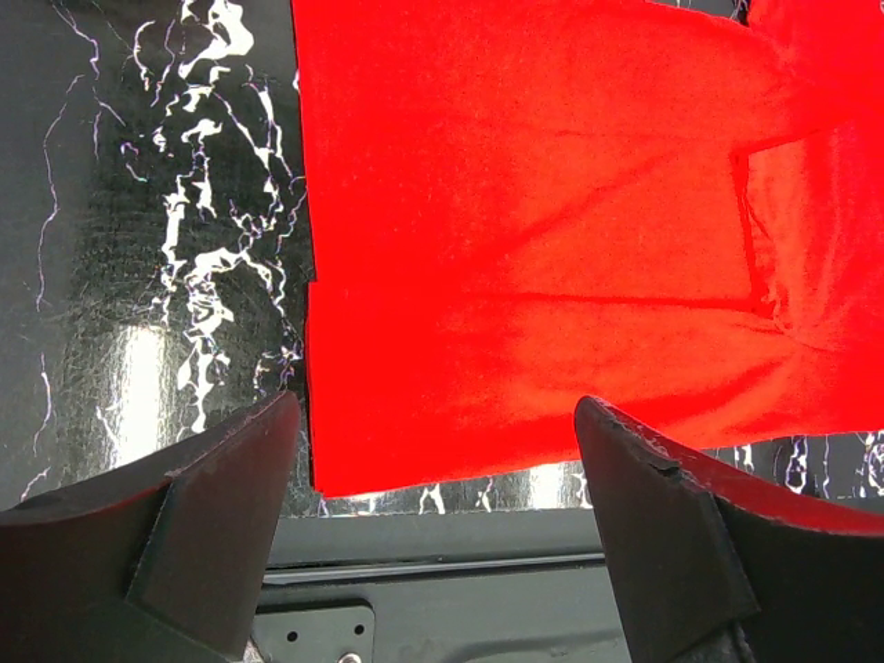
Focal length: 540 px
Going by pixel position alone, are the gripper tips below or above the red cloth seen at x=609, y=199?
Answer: Below.
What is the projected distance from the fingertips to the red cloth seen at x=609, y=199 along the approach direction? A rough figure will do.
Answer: 26 centimeters.
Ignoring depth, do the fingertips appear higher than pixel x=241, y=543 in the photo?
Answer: Yes.
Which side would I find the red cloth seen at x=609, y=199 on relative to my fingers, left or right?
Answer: Right.
